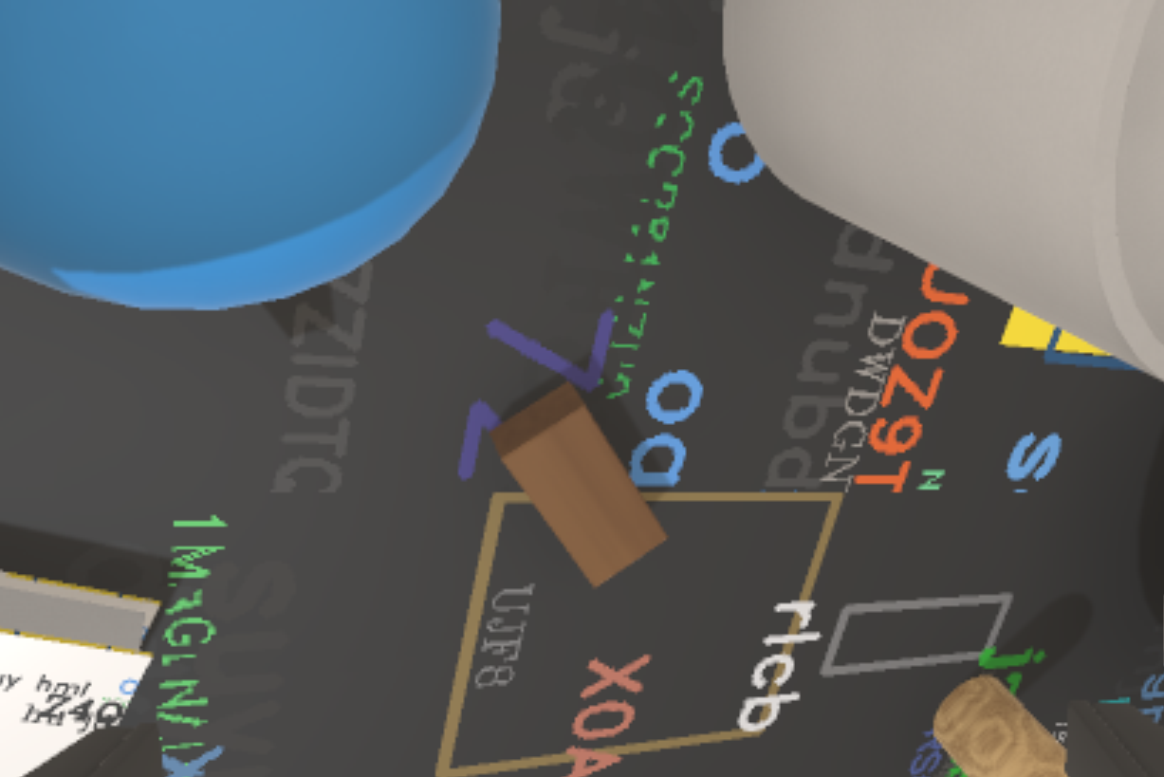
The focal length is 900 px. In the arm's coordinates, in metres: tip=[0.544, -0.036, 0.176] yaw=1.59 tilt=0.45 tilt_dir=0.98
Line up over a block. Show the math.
Block: at (579, 485)
Where the gripper would land: (479, 425)
Gap right in the image ≈ 0.015 m
Gap up in the image ≈ -0.010 m
Image right, in the arm's axes = (cos(yaw), sin(yaw)) = (cos(1.59), sin(1.59)) = (-0.019, 1.000)
Image up, in the arm's axes = (-sin(yaw), cos(yaw)) = (-1.000, -0.019)
Move = gap right * image right + gap up * image up = 0.015 * (-0.019, 1.000) + (-0.010) * (-1.000, -0.019) = (0.010, 0.015) m
New position = tip + move = (0.544, -0.036) + (0.010, 0.015) = (0.554, -0.021) m
Distance to move = sqrt(0.010^2 + 0.015^2) = 0.018 m
Lined up already (within 0.02 m)? 0.018 < 0.02, so yes
